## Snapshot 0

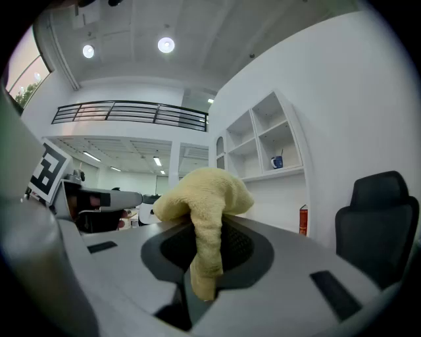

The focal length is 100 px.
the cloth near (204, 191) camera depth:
0.3ft
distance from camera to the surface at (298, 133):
1.6ft
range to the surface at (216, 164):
4.2ft
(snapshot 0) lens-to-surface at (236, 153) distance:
3.6ft
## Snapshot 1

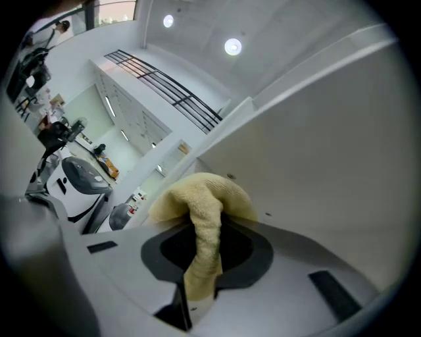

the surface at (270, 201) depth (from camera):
0.4ft
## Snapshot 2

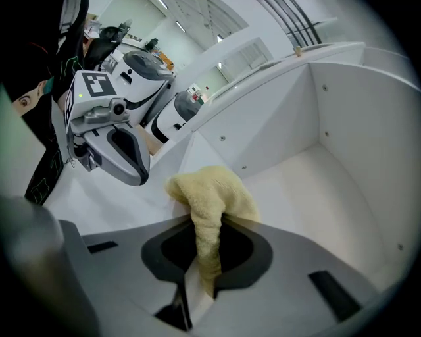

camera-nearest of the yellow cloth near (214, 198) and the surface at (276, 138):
the yellow cloth near (214, 198)
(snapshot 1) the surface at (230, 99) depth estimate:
9.8ft
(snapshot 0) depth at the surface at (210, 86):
10.7ft
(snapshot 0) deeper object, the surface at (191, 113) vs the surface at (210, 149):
the surface at (191, 113)
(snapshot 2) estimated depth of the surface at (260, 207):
0.8ft
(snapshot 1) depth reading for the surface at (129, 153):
16.3ft
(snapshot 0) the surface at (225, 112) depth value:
6.1ft
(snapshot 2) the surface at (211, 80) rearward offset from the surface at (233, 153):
14.0ft
